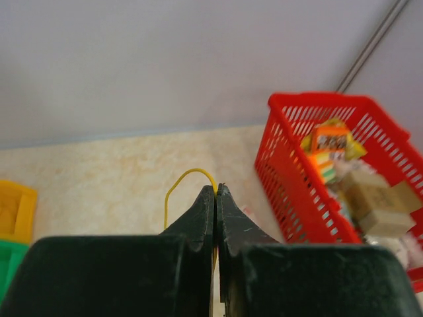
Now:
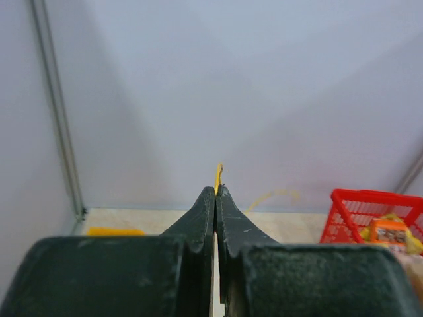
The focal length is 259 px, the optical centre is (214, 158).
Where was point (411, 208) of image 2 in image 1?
[354, 108]
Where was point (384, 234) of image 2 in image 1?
[325, 142]
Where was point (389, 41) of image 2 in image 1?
out of view
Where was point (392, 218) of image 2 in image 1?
[334, 123]
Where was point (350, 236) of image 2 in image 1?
[290, 148]
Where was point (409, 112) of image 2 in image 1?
out of view
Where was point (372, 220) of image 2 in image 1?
[313, 127]
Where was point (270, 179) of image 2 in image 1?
[194, 89]
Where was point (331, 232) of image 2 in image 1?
[269, 146]
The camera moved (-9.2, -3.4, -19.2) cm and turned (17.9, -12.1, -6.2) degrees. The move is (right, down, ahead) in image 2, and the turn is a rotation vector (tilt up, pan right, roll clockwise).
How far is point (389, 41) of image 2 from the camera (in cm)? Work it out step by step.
Same point in image 1: out of view, so can't triangulate
Depth by eye ≈ 69.0 cm
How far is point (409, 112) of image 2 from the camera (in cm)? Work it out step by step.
Same point in image 1: out of view, so can't triangulate
Depth by eye ≈ 82.9 cm
